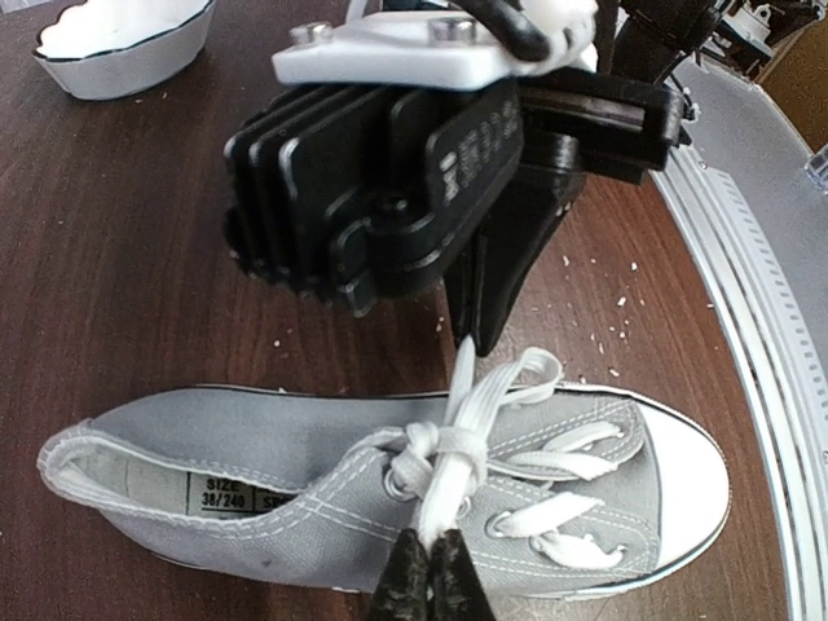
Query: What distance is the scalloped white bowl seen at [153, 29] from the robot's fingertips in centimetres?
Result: about 40.9 cm
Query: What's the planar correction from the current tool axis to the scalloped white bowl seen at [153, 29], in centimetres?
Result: left: 23.0 cm and up: 20.4 cm
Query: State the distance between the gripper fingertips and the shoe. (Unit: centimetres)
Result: about 5.9 cm
